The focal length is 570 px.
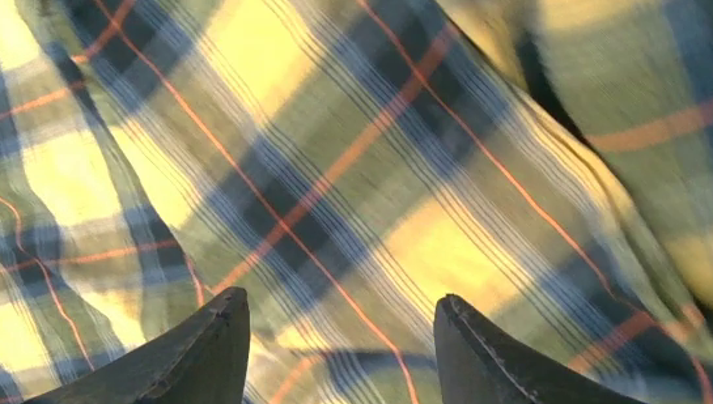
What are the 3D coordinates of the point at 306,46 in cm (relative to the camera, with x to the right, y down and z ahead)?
(-2.2, -6.9, 25.4)

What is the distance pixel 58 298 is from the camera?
1.258ft

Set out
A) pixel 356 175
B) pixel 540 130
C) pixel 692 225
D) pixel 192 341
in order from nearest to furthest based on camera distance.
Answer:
1. pixel 192 341
2. pixel 692 225
3. pixel 540 130
4. pixel 356 175

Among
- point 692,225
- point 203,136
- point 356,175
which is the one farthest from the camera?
point 203,136

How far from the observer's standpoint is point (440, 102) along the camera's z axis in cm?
23.1

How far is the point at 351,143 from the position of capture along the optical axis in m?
0.257

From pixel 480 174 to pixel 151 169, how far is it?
0.169 m

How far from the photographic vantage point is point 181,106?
11.19 inches

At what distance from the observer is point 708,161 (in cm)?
17.3

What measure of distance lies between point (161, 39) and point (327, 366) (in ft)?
0.606

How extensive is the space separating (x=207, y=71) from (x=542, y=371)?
0.762ft

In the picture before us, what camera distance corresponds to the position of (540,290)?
234mm

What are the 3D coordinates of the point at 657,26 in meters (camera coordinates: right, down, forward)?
(0.091, -0.053, 0.173)

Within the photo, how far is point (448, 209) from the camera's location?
0.800 feet

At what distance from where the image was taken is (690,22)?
169mm

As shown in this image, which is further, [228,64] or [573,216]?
[228,64]

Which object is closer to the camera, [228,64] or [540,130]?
[540,130]

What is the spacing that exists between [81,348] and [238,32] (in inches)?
10.27

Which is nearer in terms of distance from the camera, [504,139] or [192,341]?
[192,341]

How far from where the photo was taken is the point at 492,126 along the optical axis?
0.714 ft

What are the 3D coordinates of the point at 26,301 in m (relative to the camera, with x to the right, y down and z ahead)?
(-0.236, 0.071, 0.397)

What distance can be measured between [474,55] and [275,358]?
183 millimetres

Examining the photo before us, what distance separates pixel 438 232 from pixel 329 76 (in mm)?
84
